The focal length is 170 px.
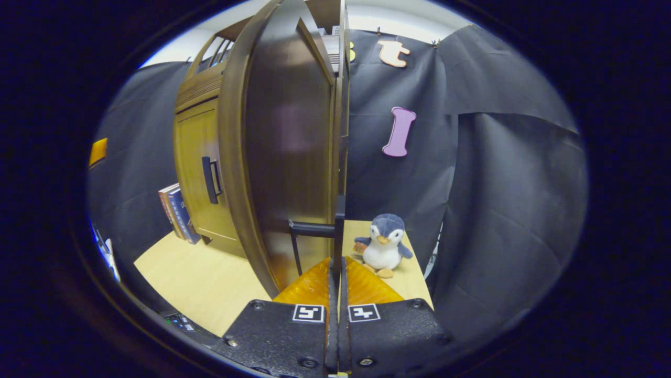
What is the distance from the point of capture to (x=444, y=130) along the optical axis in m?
0.74

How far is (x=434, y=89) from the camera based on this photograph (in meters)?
0.66

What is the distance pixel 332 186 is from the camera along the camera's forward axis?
0.35 metres

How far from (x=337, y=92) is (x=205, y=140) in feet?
1.24

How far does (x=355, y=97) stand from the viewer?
0.72m

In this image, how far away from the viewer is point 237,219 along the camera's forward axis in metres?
0.09

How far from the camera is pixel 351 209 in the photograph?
0.96 m

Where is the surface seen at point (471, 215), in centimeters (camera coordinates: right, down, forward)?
(61.8, 11.6, 57.6)

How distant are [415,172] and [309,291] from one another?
91.0cm

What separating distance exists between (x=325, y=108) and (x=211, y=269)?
671mm

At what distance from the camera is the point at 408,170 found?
0.85 meters

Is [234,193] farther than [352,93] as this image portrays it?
No

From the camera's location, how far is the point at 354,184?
900 mm

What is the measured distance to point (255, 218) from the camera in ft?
0.30

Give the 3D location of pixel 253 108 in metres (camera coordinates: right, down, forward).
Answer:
(-0.047, -0.055, 0.076)

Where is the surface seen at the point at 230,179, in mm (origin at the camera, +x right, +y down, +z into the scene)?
(-59, -8, 79)

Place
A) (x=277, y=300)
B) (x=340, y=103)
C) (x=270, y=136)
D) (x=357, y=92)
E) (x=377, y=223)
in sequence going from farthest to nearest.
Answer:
(x=357, y=92) → (x=377, y=223) → (x=340, y=103) → (x=270, y=136) → (x=277, y=300)

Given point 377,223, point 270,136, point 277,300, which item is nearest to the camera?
point 277,300

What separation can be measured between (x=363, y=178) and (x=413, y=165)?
0.29 m

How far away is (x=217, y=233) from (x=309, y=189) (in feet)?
1.66

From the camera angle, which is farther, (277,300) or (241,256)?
(241,256)

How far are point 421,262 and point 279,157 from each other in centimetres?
126.7

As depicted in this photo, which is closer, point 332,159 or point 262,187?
point 262,187
